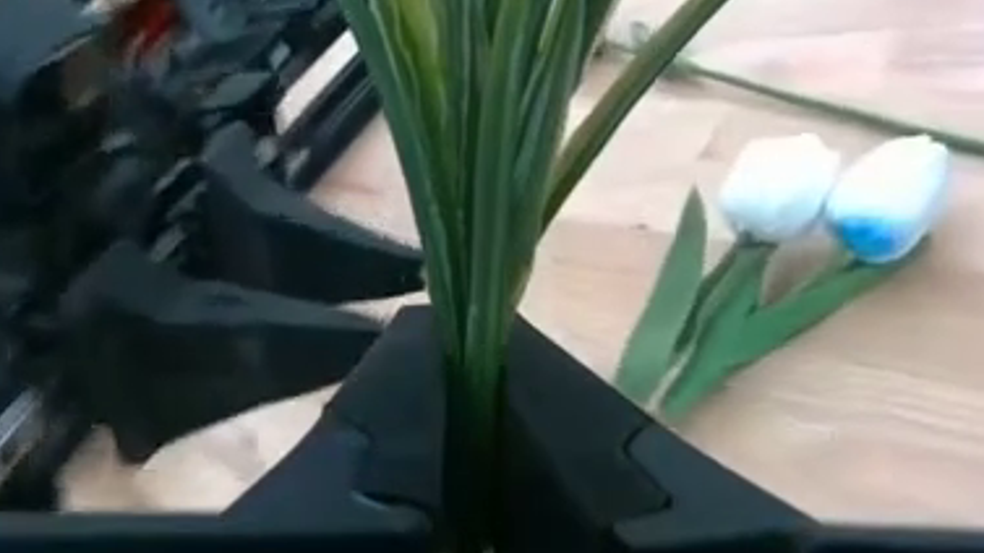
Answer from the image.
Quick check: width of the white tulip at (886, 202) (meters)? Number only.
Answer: 0.047
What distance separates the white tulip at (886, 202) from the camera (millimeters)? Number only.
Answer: 291
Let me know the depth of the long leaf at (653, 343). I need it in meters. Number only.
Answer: 0.325
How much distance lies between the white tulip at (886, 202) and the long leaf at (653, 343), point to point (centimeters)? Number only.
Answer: 9.5
